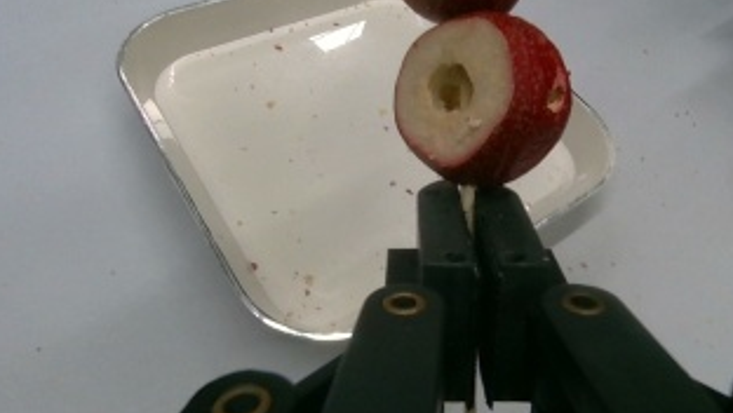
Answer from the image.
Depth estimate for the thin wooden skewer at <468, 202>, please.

~9.4cm.

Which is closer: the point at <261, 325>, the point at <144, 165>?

The point at <261, 325>.

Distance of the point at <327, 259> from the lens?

~17.0cm.

